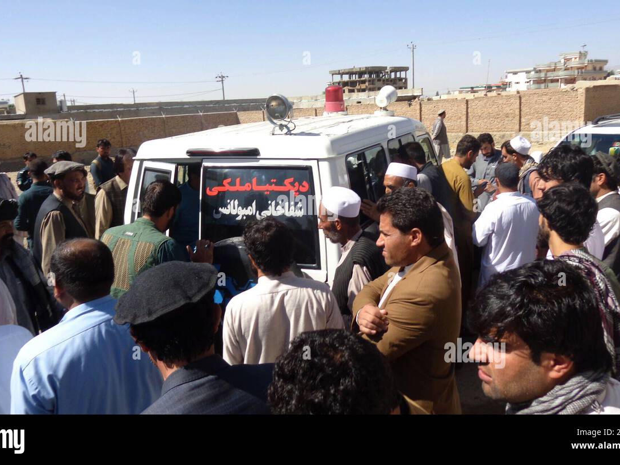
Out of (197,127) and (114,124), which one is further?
(197,127)

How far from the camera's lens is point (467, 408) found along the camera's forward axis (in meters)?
3.83

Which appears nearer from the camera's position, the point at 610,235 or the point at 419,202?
the point at 419,202

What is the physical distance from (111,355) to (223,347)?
0.61 meters

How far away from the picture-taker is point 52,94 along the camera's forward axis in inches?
1607

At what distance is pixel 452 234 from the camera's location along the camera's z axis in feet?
11.5

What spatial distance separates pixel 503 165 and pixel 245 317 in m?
2.64

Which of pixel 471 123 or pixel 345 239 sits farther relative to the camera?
pixel 471 123

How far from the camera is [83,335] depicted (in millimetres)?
2046

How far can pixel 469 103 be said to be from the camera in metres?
26.9

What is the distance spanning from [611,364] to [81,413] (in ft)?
6.36

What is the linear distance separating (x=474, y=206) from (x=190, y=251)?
3475 millimetres

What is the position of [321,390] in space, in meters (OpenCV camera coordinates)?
(0.03, 0.39, 1.24)

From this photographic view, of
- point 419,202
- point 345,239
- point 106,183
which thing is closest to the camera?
point 419,202

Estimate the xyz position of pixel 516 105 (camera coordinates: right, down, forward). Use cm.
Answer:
(1062, -655, 2574)

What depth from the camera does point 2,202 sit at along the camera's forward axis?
3.24 meters

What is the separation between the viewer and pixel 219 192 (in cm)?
352

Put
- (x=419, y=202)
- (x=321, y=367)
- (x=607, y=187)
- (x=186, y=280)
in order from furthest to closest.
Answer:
(x=607, y=187) → (x=419, y=202) → (x=186, y=280) → (x=321, y=367)

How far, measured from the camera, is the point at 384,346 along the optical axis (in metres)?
2.15

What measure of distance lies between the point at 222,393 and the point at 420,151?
155 inches

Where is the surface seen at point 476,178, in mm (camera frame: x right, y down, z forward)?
(2675, -863, 8053)

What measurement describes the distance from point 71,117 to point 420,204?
3908 cm

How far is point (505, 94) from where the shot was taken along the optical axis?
26601 millimetres
